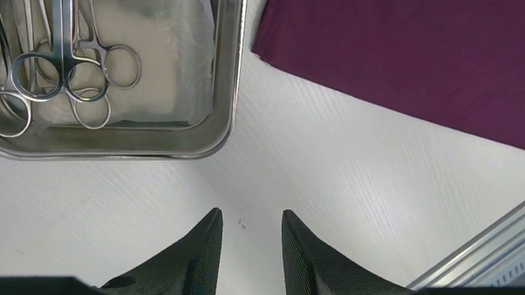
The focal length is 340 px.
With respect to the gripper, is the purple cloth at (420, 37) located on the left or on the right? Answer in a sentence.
Relative to my fingers, the purple cloth is on my right.

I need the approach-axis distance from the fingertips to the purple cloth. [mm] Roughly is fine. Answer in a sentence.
Only counting the approach direction, the purple cloth is forward of the fingertip plane by 203 millimetres.

